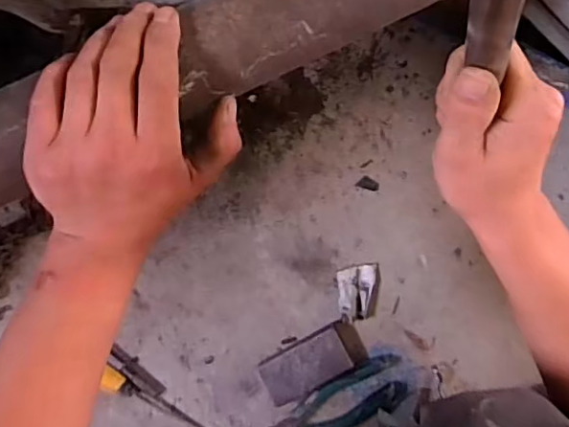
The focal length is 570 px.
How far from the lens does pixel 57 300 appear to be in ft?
1.115

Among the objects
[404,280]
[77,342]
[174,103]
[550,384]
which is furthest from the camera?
[404,280]

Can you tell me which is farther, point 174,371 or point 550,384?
point 174,371

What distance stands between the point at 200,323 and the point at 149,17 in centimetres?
48.7

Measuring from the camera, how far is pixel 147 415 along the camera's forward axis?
2.439 ft

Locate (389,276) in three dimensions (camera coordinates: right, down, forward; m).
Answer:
(0.130, 0.077, 0.702)

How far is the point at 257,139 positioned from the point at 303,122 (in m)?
0.067

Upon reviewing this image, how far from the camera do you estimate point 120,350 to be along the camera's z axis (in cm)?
74.7

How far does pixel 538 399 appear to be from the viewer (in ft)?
1.082

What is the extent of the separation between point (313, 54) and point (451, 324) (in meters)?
0.460

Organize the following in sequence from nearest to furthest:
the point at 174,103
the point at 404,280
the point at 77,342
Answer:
the point at 174,103
the point at 77,342
the point at 404,280

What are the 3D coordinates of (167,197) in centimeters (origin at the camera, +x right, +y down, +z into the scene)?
(-6.8, -1.0, 34.0)

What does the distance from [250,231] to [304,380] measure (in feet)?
0.624

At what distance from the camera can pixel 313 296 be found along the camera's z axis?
71.4 cm

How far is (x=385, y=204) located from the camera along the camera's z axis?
70.2cm

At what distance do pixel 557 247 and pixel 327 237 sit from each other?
1.291 feet

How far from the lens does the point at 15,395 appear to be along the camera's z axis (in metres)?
0.327

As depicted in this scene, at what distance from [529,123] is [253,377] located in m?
0.526

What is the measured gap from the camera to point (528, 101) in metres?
0.278

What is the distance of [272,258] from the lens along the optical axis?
721 millimetres

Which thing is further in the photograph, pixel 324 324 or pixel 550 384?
pixel 324 324

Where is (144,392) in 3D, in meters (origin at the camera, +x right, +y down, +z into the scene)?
(-0.173, 0.221, 0.741)

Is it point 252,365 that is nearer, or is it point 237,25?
point 237,25
